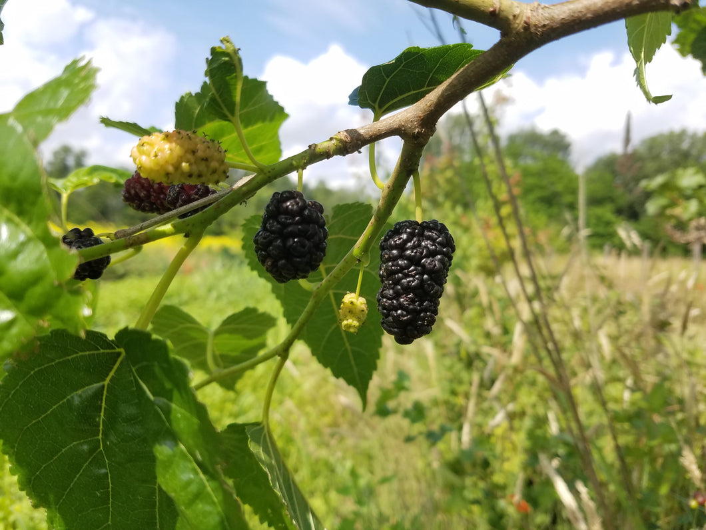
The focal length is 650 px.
What's the grasp width for the black ripe mulberry at <412, 277>? I need it in cm. Tell me briefly.
=> For the black ripe mulberry at <412, 277>, the width is 1.4 cm.
I need the width of the green stem at <166, 281>. I need it in cm. Tell me briefly.
=> The physical width of the green stem at <166, 281> comes out to 0.2 cm.
Do you know how wide the small green mulberry at <180, 158> is? I need it in cm. Tell me briefly.
=> The breadth of the small green mulberry at <180, 158> is about 1.0 cm.
What is the true length of the black ripe mulberry at <412, 277>, not its size in pixels? I need it in cm. Tell me briefly.
=> The physical length of the black ripe mulberry at <412, 277> comes to roughly 2.5 cm.
Guess the length of the small green mulberry at <180, 158>. I need it in cm. Tell me briefly.
=> Judging from the image, the small green mulberry at <180, 158> is about 1.9 cm long.
How long does the green stem at <166, 281> measure from end to end? I need it in cm. Tell me briefly.
=> The real-world length of the green stem at <166, 281> comes to approximately 2.4 cm.
